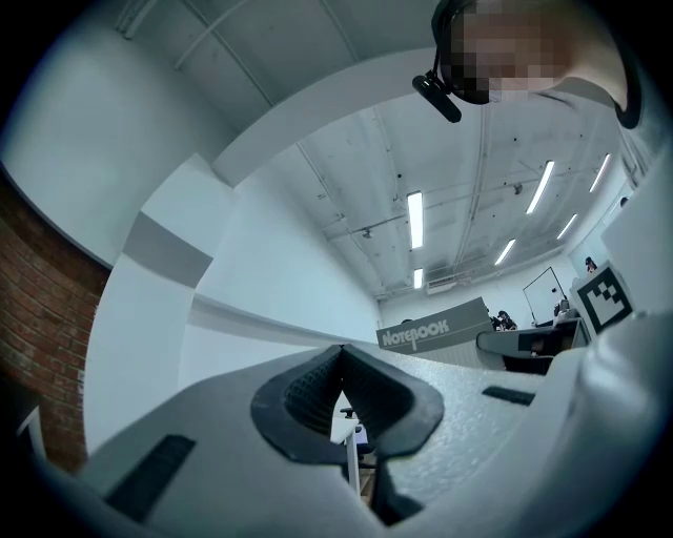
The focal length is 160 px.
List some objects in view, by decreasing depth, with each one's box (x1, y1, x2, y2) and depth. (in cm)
1. fluorescent ceiling light: [413, 268, 423, 289]; 364.8 cm
2. fluorescent ceiling light: [407, 192, 424, 249]; 187.9 cm

